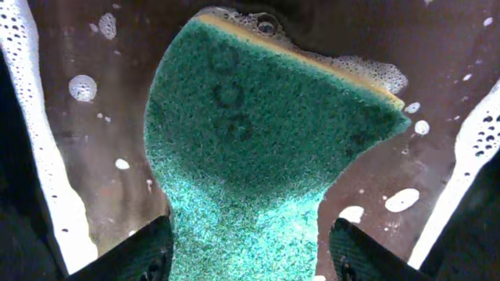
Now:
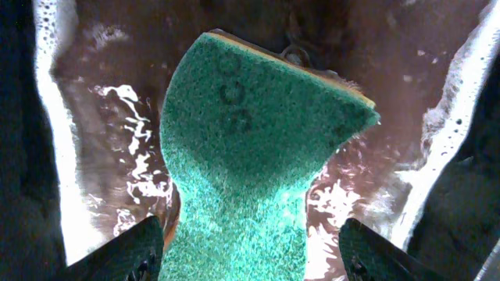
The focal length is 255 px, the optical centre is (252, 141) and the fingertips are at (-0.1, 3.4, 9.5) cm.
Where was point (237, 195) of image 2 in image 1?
[235, 206]
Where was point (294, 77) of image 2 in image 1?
[305, 76]
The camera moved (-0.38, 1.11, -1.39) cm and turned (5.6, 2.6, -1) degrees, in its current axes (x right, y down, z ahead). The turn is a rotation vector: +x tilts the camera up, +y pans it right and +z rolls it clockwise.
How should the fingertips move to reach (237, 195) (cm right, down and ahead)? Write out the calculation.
In image 1: (235, 206)
Lens distortion: small
Without the rotation = (235, 206) rotated by (-5.6, -2.6, 1) degrees = (221, 233)
Shift in y = 233 - 195 = 38 px
Pixels from centre = 233 - 141 = 92 px
Depth = (focal length * move down - pixels from centre * move ahead) / shift = (255 * 1.11 - 92 * (-1.39)) / 38 = (283.05 - (-127.88)) / 38 = 410.93 / 38 = 10.8 cm
Right of the camera = (x - centre x) * depth / focal length = (237 - 252) * 10.8 / 255 = -0.6 cm
Down from the camera = (y - centre y) * depth / focal length = (195 - 141) * 10.8 / 255 = 2.3 cm
From the fingertips = (right, down, depth) - fingertips = (-0.6, 2.3, 10.8) - (-0.1, 3.4, 9.5) = (-0.5, -1.1, 1.3) cm
Would the fingertips close on that exact spot? no
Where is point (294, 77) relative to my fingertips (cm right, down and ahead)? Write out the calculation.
In image 1: (305, 76)
Lens distortion: small
Without the rotation = (305, 76) rotated by (-5.6, -2.6, 1) degrees = (293, 103)
Shift in y = 103 - 77 = 26 px
Pixels from centre = 103 - 141 = -38 px
Depth = (focal length * move down - pixels from centre * move ahead) / shift = (255 * 1.11 - (-38) * (-1.39)) / 26 = (283.05 - 52.82) / 26 = 230.23 / 26 = 8.9 cm
Right of the camera = (x - centre x) * depth / focal length = (294 - 252) * 8.9 / 255 = 1.5 cm
Down from the camera = (y - centre y) * depth / focal length = (77 - 141) * 8.9 / 255 = -2.2 cm
From the fingertips = (right, down, depth) - fingertips = (1.5, -2.2, 8.9) - (-0.1, 3.4, 9.5) = (1.6, -5.6, -0.6) cm
Would the fingertips close on that exact spot? no
